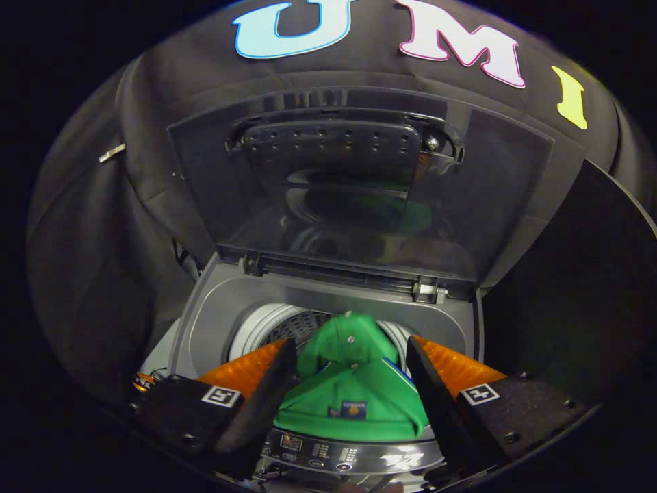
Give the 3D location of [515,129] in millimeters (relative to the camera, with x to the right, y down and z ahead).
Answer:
(139, -109, 102)

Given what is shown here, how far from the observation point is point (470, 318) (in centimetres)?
20.4

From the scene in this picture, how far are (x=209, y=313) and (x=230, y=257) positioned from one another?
9.5 centimetres

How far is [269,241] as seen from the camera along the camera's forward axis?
26.3cm

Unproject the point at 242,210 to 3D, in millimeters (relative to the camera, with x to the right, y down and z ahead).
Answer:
(-96, -46, 236)

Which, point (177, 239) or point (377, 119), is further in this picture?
point (177, 239)

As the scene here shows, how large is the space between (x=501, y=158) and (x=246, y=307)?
0.356 m

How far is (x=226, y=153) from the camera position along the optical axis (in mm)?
181

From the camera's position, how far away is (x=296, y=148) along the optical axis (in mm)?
162

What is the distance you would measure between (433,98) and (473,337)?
0.861 feet

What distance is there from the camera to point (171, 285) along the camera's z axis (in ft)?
2.981

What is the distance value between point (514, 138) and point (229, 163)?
0.252 m

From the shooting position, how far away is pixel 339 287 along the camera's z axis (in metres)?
0.251

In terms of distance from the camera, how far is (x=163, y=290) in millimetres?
877

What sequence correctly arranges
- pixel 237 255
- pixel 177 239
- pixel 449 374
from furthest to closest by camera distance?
pixel 177 239
pixel 237 255
pixel 449 374

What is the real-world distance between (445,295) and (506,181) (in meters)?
0.158

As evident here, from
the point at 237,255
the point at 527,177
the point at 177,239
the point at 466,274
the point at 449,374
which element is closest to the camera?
the point at 449,374

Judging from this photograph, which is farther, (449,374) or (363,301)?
(363,301)

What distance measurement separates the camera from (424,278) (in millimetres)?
226

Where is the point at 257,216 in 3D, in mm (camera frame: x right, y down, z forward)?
(-78, -38, 235)

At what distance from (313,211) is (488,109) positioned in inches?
7.39

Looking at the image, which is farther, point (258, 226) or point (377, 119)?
point (258, 226)

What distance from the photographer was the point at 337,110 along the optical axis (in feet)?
0.450
